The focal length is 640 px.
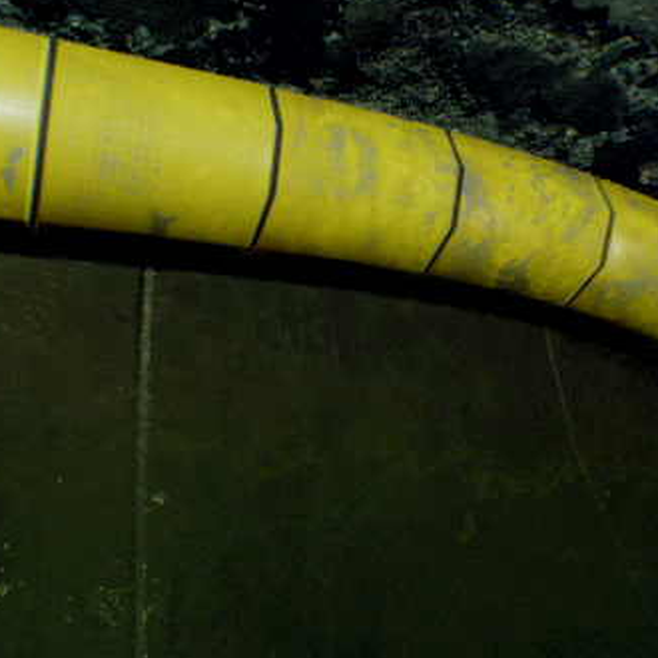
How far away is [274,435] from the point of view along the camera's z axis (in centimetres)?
158

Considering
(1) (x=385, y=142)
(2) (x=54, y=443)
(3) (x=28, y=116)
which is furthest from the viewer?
(1) (x=385, y=142)

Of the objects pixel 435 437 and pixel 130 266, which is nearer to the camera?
pixel 130 266

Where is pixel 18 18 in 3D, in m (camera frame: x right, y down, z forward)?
(-0.73, -0.73, 1.39)

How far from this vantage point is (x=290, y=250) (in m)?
1.50

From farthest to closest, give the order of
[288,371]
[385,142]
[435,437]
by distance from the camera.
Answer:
[435,437] > [288,371] > [385,142]

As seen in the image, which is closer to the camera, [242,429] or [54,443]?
[54,443]

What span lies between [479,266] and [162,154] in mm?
865

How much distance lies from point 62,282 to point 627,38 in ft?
5.69

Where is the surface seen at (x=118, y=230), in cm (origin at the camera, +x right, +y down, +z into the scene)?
(-46, -22, 134)

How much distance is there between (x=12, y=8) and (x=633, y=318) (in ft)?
6.03

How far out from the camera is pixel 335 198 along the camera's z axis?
1433mm

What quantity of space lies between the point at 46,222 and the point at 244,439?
26.3 inches

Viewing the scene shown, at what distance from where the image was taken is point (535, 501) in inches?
70.6

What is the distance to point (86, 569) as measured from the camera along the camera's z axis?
1.25m

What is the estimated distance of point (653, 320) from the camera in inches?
75.7

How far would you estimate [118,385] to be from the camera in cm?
146

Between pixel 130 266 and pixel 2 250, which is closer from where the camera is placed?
pixel 2 250

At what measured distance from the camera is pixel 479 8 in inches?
66.1

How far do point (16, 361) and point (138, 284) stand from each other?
33 centimetres

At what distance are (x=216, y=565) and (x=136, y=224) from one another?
728mm

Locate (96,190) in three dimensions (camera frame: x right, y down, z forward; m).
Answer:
(-0.47, -0.28, 1.25)

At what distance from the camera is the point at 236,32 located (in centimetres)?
156
